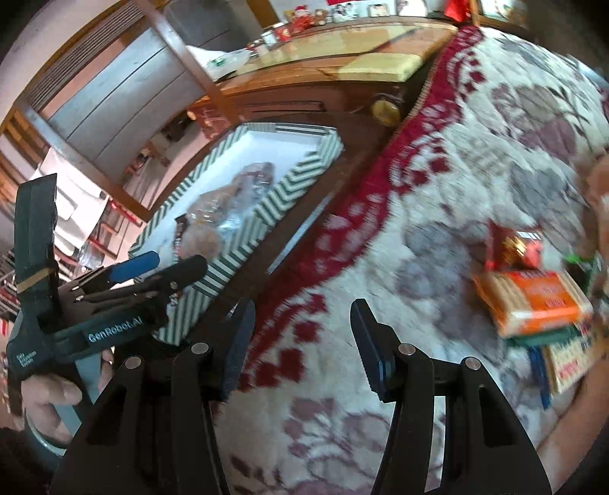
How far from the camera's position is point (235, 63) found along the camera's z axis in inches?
37.25

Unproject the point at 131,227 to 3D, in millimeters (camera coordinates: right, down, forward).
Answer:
(-1326, -168, 1473)

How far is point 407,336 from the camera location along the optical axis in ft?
0.542

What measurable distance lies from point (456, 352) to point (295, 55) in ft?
3.284

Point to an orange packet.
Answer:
(533,300)

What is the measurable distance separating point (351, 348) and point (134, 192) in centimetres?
253.6

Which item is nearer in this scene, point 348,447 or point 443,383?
point 443,383

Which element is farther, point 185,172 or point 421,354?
point 185,172

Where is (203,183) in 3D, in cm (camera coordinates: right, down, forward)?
(-18.0, -12.0, 39.1)

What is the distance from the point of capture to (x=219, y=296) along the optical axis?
24.6 centimetres

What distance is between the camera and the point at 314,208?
0.264 metres

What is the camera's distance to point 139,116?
14.14 inches

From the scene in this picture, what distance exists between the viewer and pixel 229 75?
93.2cm

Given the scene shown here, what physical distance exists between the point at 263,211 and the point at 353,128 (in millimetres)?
198

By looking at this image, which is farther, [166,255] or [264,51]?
[264,51]

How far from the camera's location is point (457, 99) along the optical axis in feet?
0.895

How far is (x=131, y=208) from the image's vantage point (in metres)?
0.407

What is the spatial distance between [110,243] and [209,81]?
1.892m
